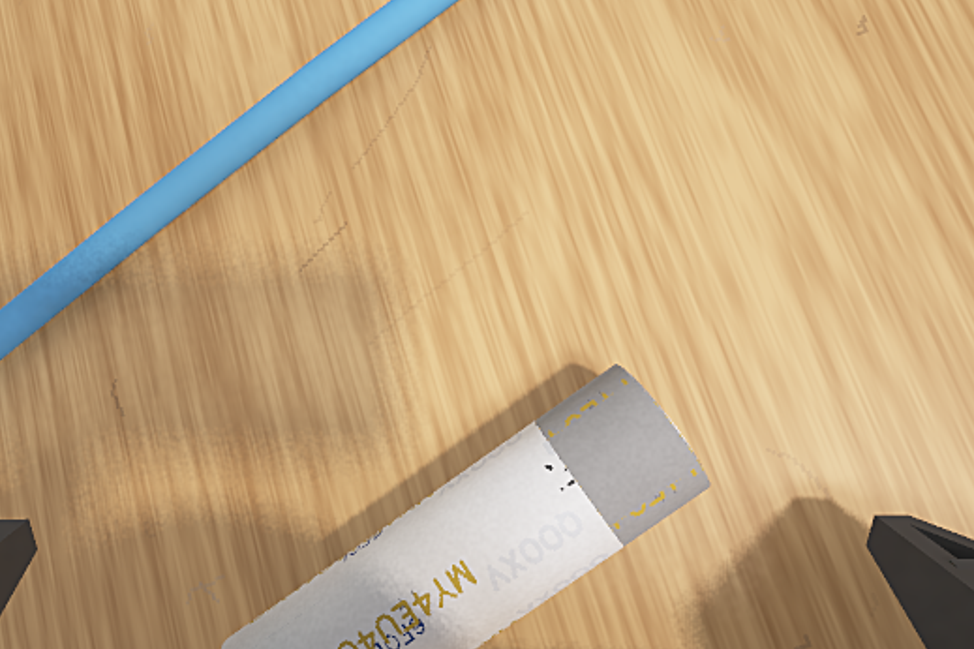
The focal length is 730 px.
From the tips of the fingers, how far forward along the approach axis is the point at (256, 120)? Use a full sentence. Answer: Ignoring sideways offset, the point at (256, 120) is ahead of the fingertips along the gripper's axis by 0.055 meters.
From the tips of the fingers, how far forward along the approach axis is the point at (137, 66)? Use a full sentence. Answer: Ignoring sideways offset, the point at (137, 66) is ahead of the fingertips along the gripper's axis by 0.074 meters.
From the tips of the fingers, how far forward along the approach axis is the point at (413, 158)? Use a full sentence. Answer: Ignoring sideways offset, the point at (413, 158) is ahead of the fingertips along the gripper's axis by 0.053 meters.
